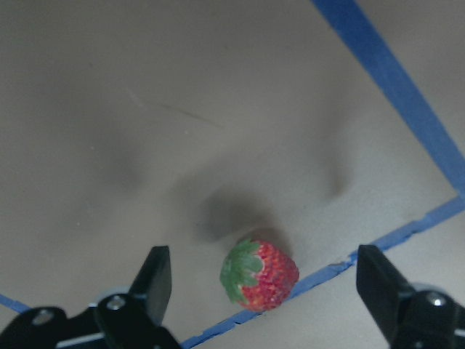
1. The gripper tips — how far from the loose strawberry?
0.014 metres.
